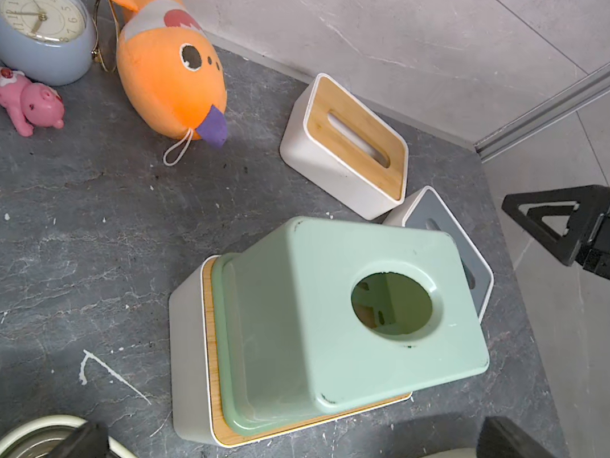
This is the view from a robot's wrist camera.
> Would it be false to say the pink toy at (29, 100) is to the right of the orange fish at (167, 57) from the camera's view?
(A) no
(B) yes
(B)
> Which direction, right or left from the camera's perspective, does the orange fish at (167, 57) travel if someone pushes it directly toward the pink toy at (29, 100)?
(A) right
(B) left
(B)
